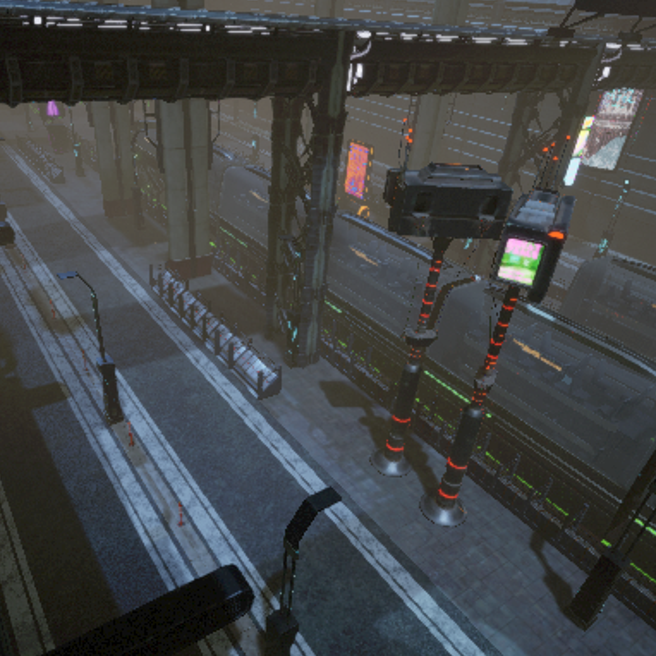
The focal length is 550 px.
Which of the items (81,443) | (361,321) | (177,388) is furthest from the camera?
(361,321)

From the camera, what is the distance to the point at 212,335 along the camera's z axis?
2376 centimetres

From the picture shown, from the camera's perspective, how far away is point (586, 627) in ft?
44.3

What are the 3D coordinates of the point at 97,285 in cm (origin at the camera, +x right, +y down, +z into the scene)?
(-1172, -202, 2754)

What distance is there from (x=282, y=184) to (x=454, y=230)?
9.33 meters

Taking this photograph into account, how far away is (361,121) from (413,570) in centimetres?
4944

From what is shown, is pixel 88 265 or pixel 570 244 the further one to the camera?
pixel 570 244

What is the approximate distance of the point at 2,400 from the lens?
62.6 ft

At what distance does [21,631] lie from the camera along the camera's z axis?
39.2 feet

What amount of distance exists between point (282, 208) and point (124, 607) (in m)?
15.2

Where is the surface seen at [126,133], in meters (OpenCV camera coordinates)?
(-12.36, -11.69, 34.25)

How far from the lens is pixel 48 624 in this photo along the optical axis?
12160 millimetres

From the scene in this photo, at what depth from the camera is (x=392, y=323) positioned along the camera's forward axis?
24183mm

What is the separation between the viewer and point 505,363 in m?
18.2

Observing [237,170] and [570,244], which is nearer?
[237,170]

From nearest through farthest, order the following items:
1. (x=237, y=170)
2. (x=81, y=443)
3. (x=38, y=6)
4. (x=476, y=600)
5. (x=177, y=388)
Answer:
(x=38, y=6)
(x=476, y=600)
(x=81, y=443)
(x=177, y=388)
(x=237, y=170)

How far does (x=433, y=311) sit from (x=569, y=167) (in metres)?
13.0

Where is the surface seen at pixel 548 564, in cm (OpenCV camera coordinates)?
(627, 678, 1540)

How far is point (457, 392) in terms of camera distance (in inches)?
781

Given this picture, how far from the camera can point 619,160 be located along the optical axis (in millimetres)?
37409

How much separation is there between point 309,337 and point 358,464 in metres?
6.14

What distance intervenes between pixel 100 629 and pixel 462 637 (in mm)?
9342

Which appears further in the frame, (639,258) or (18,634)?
(639,258)
